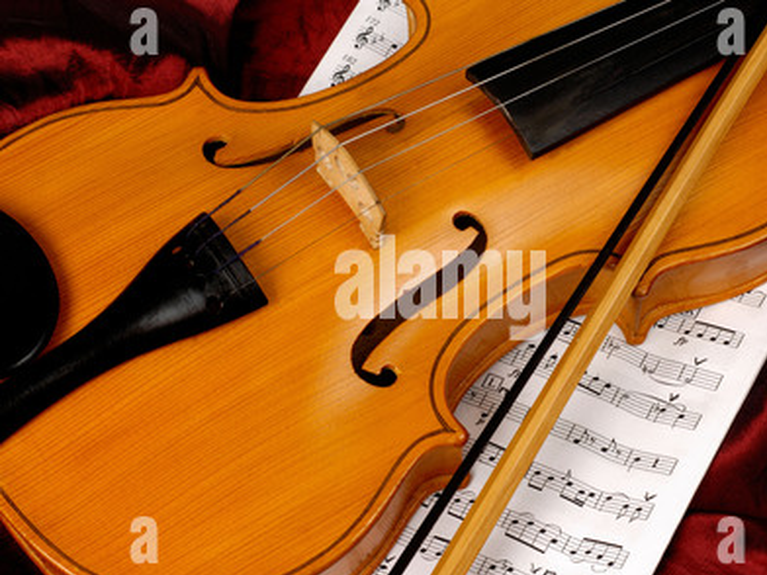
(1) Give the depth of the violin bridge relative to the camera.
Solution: 0.412m
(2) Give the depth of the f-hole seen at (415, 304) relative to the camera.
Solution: 0.413m
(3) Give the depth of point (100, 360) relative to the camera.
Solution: 0.391m
